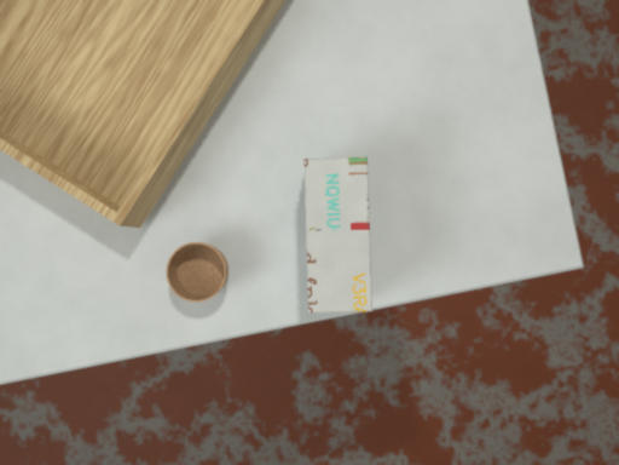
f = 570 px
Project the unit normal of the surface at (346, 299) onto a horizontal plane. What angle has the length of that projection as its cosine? About 90°
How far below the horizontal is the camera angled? About 89°
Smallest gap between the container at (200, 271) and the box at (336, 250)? About 5.6 cm
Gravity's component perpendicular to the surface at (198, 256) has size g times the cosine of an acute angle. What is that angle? About 0°
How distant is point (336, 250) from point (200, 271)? About 11.3 cm
